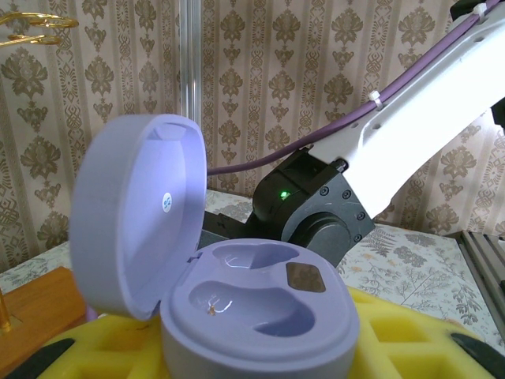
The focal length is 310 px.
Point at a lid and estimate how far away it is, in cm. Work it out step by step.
Position in the image: (134, 213)
Endpoints: (124, 314), (149, 115)
Apparent span = √((149 − 124)² + (314 − 115)²) = 201 px
Physical span ≈ 3.9 cm
Depth = focal length × physical span ÷ apparent span = 310 × 3.9 ÷ 201 = 6.0 cm
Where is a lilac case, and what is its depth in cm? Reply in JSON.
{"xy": [260, 316], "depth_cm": 6.5}
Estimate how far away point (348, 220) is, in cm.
20.8
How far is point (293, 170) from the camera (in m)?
0.23
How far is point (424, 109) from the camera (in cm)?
21.0
